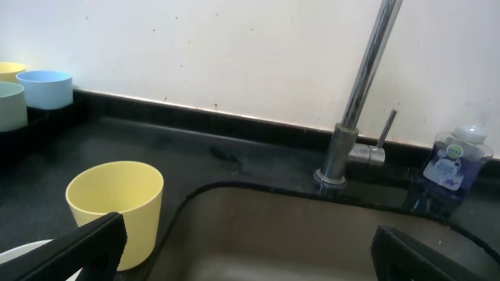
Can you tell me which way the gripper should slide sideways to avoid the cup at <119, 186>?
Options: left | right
right
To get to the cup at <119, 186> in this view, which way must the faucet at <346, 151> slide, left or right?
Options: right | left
left
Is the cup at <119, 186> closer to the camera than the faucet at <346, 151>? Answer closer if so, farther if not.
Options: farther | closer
closer
